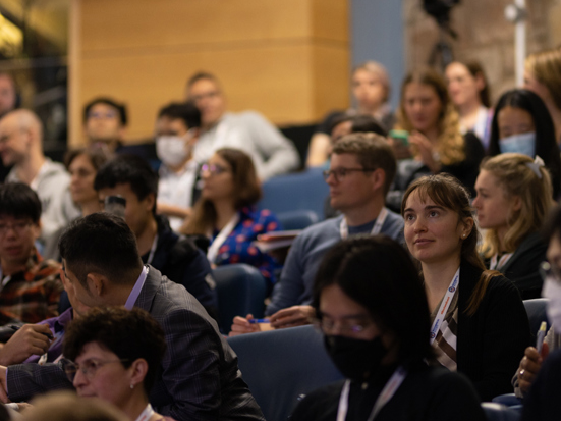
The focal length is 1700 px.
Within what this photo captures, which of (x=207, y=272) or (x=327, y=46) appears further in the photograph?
(x=327, y=46)

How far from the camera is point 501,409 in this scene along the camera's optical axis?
366cm

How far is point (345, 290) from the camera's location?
3489 mm

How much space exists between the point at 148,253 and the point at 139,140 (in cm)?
838

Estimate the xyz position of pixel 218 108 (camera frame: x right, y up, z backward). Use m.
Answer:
(-0.42, 0.70, -11.64)

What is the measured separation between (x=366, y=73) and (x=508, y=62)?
61.2 inches

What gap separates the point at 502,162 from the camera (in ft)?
20.0

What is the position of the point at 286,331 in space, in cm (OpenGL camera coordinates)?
(2, -36, -501)

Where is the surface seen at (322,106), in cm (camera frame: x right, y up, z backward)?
(36, 88, -1450)

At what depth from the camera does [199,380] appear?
4423 millimetres

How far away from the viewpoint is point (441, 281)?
496 centimetres

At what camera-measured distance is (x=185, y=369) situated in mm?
4442

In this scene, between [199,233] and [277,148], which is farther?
[277,148]

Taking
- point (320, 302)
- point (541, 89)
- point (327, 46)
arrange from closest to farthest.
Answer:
point (320, 302) < point (541, 89) < point (327, 46)

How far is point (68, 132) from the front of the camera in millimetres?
14966

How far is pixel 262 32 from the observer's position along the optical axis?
14585 mm

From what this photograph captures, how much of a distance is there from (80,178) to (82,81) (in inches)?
260

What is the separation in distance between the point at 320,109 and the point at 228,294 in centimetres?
766

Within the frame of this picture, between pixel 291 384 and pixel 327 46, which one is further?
pixel 327 46

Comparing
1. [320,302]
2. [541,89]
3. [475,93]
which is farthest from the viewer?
[475,93]

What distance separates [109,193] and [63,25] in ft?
29.3

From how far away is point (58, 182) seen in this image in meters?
9.84

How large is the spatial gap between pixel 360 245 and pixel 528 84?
5057mm
